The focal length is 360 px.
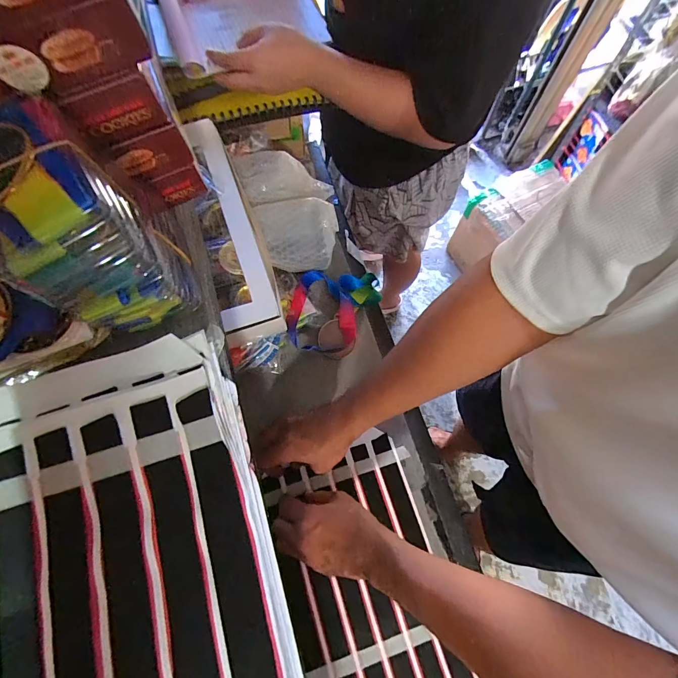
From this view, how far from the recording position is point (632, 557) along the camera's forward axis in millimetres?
258

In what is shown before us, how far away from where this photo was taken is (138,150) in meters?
0.27

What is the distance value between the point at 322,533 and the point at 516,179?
1.30m

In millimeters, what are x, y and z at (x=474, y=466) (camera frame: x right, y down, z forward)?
(487, 456, 1292)

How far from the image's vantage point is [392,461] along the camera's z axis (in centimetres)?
54.5

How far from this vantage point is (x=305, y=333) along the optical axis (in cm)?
59.5

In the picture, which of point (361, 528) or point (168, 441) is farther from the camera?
point (361, 528)

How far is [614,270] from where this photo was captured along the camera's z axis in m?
0.23

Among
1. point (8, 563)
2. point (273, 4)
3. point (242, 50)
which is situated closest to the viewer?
point (8, 563)

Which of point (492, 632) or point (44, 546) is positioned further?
point (492, 632)

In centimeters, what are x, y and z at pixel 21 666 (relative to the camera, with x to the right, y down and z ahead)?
(-19.7, 20.4, 22.4)

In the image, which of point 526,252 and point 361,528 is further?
point 361,528

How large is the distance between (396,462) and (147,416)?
1.270ft

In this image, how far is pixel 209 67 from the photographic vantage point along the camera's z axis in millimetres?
486

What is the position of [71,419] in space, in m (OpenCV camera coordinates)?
(-0.188, 0.056, 0.254)

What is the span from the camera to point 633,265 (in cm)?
21.9

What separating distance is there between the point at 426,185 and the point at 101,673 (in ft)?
2.54

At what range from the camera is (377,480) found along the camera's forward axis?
1.767 ft

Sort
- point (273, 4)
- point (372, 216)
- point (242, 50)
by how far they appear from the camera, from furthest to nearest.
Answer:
1. point (372, 216)
2. point (273, 4)
3. point (242, 50)

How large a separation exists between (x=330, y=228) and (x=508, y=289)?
12.78 inches

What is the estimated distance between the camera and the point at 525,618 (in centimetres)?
29.1

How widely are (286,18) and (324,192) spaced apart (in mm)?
239

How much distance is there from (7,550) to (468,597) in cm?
35.5
